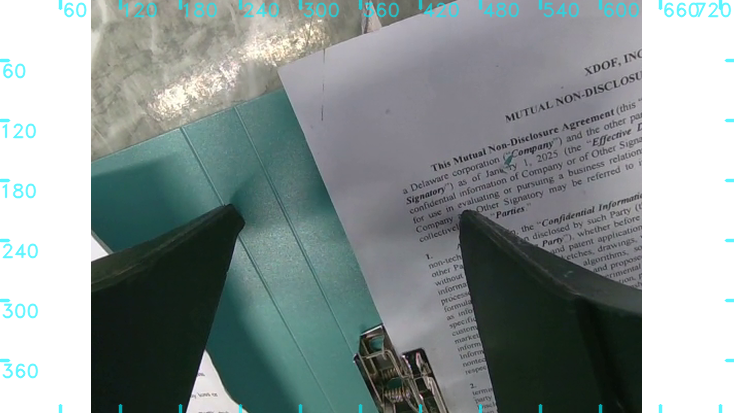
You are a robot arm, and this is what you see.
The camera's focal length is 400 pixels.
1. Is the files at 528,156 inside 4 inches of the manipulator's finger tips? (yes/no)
yes
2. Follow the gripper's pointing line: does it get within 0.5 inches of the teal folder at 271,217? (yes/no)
no
